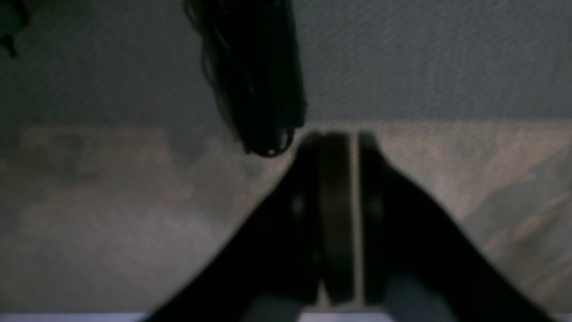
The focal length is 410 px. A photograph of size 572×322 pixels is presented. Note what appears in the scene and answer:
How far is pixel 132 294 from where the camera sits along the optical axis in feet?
3.34

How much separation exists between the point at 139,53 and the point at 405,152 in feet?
1.43

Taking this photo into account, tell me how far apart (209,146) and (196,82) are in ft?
0.39

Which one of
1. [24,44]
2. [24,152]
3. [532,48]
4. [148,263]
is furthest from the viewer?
[148,263]

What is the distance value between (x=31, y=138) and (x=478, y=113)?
73.8cm

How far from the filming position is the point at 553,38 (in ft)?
1.76

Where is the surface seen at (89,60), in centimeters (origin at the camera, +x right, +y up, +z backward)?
(-27.9, 14.4, -66.1)

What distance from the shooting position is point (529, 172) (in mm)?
681

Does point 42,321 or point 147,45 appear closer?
point 147,45

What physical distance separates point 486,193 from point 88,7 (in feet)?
2.28

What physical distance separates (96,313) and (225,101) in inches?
28.36

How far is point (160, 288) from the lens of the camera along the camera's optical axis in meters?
1.00

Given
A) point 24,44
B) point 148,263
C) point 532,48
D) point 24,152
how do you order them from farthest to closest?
point 148,263, point 24,152, point 24,44, point 532,48

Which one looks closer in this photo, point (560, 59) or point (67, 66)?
point (560, 59)

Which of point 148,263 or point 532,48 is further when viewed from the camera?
point 148,263

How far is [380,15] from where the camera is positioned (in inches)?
21.71

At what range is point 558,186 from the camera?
0.69 m

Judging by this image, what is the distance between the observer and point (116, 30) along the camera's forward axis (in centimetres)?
62.8

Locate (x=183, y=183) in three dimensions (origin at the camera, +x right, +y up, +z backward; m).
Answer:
(-0.184, -0.044, -0.795)

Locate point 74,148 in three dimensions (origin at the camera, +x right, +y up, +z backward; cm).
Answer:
(-35.3, 1.8, -76.7)

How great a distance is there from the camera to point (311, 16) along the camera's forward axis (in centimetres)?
56.5

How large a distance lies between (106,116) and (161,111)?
0.09 meters

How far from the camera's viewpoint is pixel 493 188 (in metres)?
0.71
